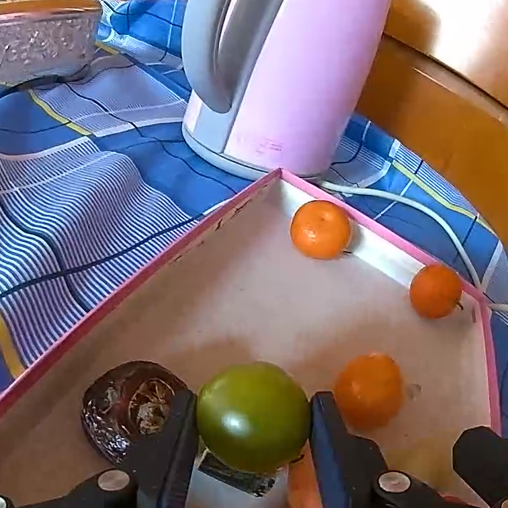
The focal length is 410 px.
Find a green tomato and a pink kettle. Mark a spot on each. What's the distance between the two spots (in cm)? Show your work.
Green tomato: at (252, 417), depth ≈ 10.6 cm
Pink kettle: at (295, 26), depth ≈ 25.2 cm
Difference across the image ≈ 22.7 cm
Depth difference = 25.2 − 10.6 = 14.6 cm
Straight-line distance = √(difference across the image² + depth difference²) = √(22.7² + 14.6²) = 27.0 cm
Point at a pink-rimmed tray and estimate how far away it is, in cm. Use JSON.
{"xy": [148, 288], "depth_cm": 18.1}
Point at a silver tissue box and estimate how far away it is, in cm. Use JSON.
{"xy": [13, 40], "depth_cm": 28.8}
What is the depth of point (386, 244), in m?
0.296
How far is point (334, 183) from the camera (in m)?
0.379
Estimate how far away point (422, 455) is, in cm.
19.1
